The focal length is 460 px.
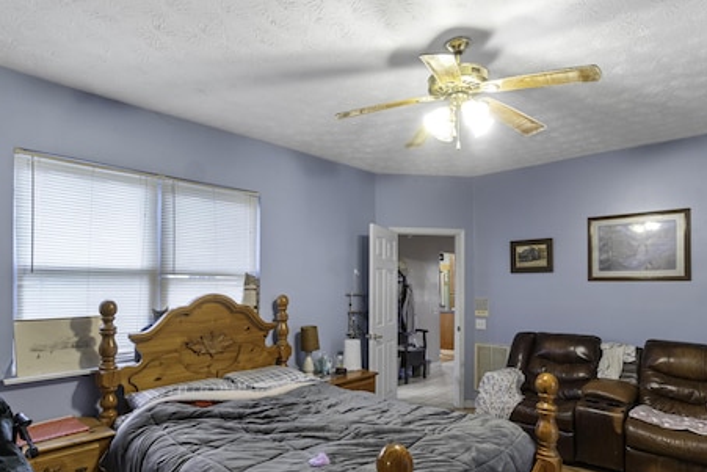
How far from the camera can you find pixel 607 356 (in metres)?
4.28

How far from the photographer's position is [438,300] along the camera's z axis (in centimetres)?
880

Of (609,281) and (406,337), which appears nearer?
(609,281)

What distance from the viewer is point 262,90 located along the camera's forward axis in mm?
3017

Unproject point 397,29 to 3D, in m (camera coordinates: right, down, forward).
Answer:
(0.20, -0.99, 2.32)

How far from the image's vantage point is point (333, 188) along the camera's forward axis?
15.5 ft

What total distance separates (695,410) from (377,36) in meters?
3.58

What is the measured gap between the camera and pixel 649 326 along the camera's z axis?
439 centimetres

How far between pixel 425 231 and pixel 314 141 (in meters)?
1.92

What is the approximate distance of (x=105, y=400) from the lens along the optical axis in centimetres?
266

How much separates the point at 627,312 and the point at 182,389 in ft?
13.3

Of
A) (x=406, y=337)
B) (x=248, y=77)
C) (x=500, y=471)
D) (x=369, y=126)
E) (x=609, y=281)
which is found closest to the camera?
(x=500, y=471)

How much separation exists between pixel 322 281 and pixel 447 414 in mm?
2056

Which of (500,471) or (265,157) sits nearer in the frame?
(500,471)

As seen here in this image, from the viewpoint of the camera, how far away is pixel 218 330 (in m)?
3.35

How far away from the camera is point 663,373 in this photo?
12.7ft

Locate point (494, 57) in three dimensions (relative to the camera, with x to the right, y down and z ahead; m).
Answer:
(0.76, -0.96, 2.65)

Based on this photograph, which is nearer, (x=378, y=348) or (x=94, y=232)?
(x=94, y=232)

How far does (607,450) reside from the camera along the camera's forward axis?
3571mm

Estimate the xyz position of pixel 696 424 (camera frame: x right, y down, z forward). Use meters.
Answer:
(2.42, 1.34, 3.33)

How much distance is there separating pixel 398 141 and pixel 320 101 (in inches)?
44.6

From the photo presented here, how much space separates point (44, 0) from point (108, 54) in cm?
48

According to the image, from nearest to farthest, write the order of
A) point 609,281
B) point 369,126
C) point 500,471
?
1. point 500,471
2. point 369,126
3. point 609,281
